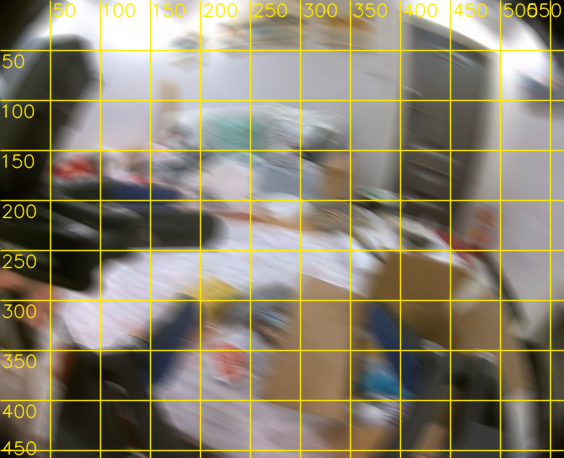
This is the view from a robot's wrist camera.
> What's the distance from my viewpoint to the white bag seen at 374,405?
~6.3 inches
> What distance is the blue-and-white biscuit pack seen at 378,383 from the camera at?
~7.7 inches
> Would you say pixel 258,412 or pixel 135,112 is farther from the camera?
pixel 135,112
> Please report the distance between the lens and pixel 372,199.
~54.2 inches
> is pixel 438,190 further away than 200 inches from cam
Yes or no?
no
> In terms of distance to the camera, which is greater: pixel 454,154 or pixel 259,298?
pixel 454,154
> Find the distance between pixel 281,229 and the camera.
~23.3 inches
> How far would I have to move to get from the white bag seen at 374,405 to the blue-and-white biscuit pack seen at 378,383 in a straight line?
~1.6 inches
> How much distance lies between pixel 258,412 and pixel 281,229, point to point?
~18.0 inches
